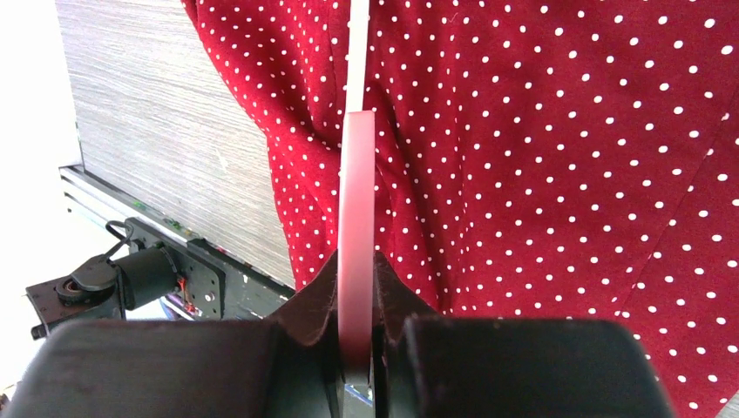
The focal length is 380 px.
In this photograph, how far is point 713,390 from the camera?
0.184 m

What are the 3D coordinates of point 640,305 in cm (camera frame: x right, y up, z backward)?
(14.3, -4.7, -19.2)

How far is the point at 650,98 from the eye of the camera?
16.9 centimetres

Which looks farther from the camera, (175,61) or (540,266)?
(175,61)

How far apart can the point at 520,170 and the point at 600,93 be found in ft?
0.166

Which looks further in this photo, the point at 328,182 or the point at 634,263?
the point at 328,182

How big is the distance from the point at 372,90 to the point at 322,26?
1.89 inches

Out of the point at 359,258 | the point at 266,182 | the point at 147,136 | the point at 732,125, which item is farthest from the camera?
the point at 147,136

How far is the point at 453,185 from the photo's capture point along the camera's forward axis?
0.790ft

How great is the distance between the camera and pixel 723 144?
0.160 m

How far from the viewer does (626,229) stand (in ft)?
0.616

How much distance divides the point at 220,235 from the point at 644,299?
0.368 meters

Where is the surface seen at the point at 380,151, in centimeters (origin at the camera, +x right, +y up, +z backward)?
(1.0, 3.9, -23.8)

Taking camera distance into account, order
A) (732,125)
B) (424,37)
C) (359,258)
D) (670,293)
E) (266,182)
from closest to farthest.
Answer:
(359,258)
(732,125)
(670,293)
(424,37)
(266,182)

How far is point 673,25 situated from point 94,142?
2.023ft

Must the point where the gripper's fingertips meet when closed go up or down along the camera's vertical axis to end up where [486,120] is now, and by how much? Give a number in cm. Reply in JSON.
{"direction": "up", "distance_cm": 6.8}

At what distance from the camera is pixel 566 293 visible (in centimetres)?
20.8

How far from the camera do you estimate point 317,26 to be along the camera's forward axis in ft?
0.735

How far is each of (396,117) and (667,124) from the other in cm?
14.0

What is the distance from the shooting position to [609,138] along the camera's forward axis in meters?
0.181

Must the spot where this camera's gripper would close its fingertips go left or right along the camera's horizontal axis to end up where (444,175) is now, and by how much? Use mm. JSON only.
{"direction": "right", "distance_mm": 54}

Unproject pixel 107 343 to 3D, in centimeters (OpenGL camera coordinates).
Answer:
(-2.3, -1.1, -3.3)

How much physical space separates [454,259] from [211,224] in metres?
0.279

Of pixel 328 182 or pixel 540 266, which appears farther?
pixel 328 182

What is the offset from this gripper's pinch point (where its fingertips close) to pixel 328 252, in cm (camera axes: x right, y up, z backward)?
(-2.4, -1.1, -13.1)

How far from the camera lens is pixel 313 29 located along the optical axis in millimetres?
227

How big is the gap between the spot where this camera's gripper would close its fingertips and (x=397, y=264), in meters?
0.101
